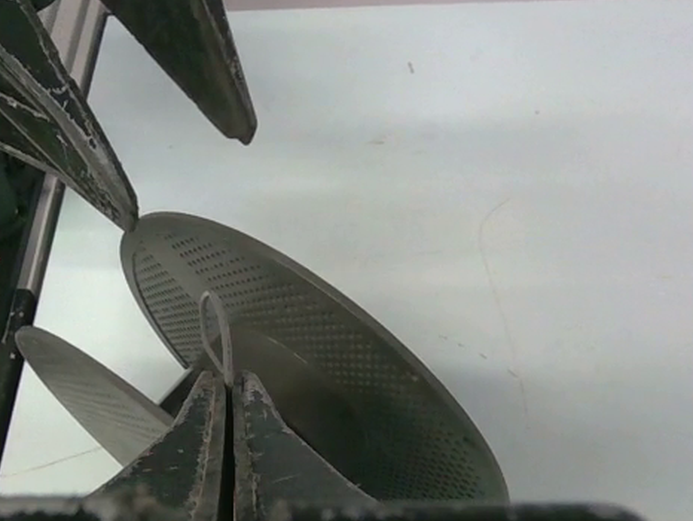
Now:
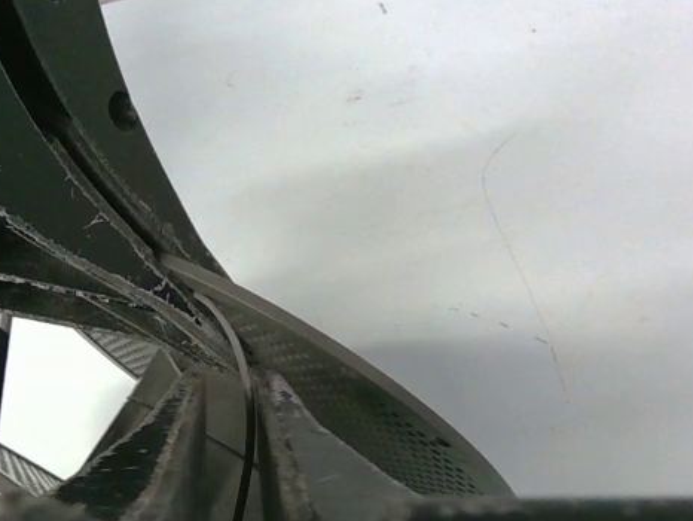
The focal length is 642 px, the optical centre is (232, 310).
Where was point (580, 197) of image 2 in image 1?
[559, 260]
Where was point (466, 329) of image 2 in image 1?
[451, 355]
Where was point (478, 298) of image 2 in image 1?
[464, 331]
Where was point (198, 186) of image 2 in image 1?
[229, 195]
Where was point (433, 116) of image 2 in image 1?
[444, 170]
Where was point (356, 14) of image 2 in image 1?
[387, 68]
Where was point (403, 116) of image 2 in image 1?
[418, 166]
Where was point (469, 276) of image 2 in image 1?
[458, 311]
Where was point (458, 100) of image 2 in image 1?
[467, 160]
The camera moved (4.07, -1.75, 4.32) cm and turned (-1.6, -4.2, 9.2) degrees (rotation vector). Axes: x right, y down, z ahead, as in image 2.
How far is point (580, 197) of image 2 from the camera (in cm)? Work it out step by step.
Same point in image 1: (559, 260)
Lens distortion: small
With the camera's turn undone = (559, 260) rotated by (1.6, 4.2, -9.2) degrees = (607, 182)
Parallax in x = 607 − 580 = 27 px
Pixels from centre = 607 − 232 = 375 px
Depth = (focal length × move right − pixels from centre × move ahead) / parallax = (642 × 4.07 − 375 × 4.32) / 27 = (2612.94 − 1620) / 27 = 992.94 / 27 = 36.8 cm
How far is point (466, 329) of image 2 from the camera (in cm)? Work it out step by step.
Same point in image 1: (451, 355)
Lens distortion: small
With the camera's turn undone = (451, 355) rotated by (1.6, 4.2, -9.2) degrees = (508, 298)
Parallax in x = 508 − 466 = 42 px
Pixels from centre = 508 − 232 = 276 px
Depth = (focal length × move right − pixels from centre × move ahead) / parallax = (642 × 4.07 − 276 × 4.32) / 42 = (2612.94 − 1192.32) / 42 = 1420.62 / 42 = 33.8 cm
